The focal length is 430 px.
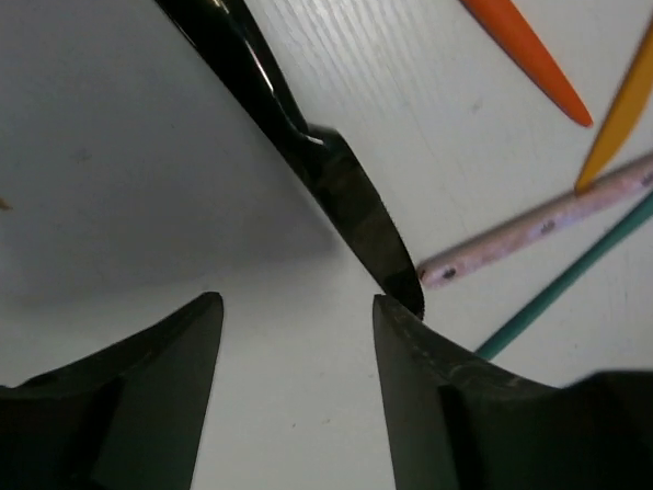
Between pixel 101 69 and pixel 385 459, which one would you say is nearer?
pixel 101 69

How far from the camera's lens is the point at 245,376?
205 millimetres

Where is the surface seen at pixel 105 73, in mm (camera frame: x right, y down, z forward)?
(-58, -45, 110)

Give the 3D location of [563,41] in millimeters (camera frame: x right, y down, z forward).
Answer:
(77, -66, 142)

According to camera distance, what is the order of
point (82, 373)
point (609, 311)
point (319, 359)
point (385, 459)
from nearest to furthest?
point (82, 373) → point (319, 359) → point (609, 311) → point (385, 459)

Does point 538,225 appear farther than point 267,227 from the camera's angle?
Yes

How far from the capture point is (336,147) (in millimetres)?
140

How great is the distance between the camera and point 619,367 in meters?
0.320

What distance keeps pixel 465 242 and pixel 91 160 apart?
0.479 feet

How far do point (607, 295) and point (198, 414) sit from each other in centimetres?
23.8

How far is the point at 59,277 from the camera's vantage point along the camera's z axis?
14.3cm

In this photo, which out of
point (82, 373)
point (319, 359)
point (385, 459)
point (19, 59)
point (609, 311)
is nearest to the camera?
point (82, 373)

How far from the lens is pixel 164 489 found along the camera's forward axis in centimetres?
9.2

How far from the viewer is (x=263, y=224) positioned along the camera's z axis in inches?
6.03

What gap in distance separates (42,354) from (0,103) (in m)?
0.100

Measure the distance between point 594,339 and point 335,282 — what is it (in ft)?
0.661

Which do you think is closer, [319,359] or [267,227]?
[267,227]

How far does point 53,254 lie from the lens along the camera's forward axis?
5.41 inches

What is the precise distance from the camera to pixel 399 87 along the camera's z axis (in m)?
0.136

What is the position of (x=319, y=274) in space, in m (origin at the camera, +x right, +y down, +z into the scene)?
(-0.003, 0.012, 0.176)

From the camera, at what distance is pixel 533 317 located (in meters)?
0.233

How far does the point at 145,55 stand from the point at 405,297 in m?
0.139

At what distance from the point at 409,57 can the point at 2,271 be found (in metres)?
0.146
